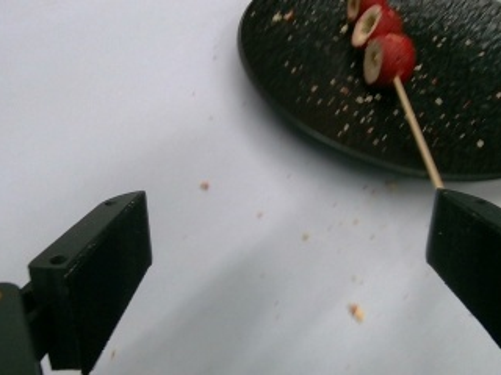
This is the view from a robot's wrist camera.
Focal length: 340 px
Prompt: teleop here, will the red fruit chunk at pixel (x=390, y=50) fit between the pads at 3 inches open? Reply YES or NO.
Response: YES.

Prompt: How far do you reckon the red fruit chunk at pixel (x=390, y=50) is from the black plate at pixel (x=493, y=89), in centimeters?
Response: 8 centimeters.

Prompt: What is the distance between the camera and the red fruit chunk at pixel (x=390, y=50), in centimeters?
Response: 19 centimeters.

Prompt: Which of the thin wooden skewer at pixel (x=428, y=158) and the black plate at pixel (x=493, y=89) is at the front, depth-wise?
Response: The thin wooden skewer.

